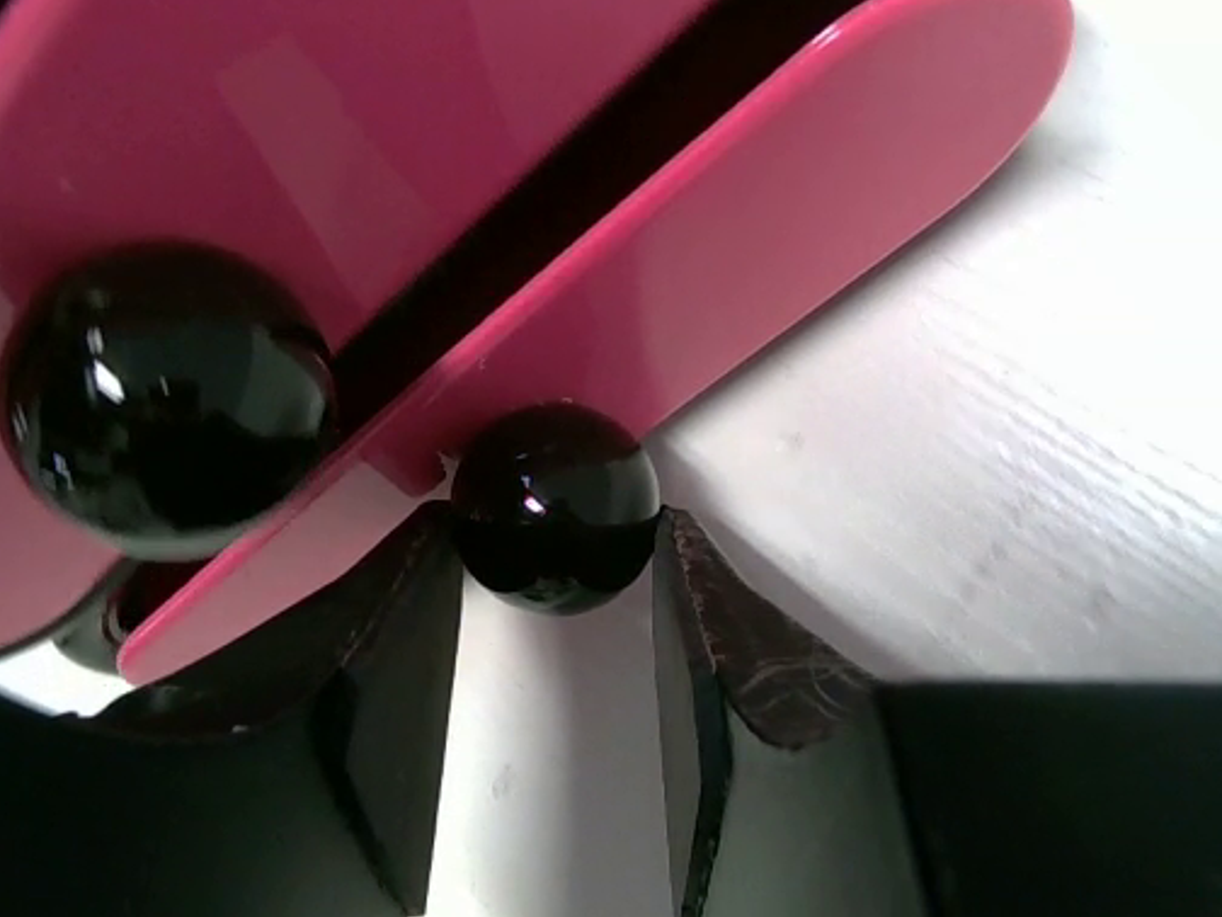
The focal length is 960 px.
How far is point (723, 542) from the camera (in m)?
0.160
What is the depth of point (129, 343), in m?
0.087
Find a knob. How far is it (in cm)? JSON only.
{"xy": [166, 401], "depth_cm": 8.8}
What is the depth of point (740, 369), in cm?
16.3
